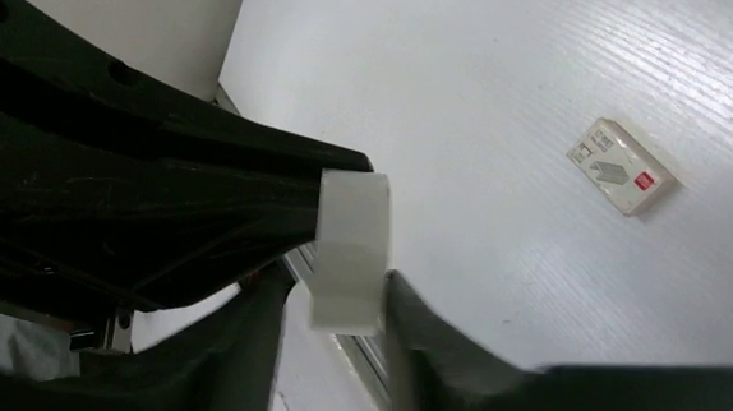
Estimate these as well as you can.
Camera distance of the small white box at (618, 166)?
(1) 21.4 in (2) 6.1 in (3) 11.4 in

(3) 11.4 in

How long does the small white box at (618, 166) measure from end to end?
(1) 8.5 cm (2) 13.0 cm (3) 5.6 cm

(3) 5.6 cm

